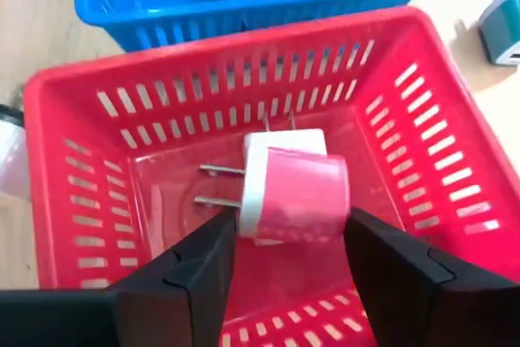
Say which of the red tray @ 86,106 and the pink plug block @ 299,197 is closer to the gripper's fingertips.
pink plug block

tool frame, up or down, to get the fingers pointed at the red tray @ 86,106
up

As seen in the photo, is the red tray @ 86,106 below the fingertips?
no

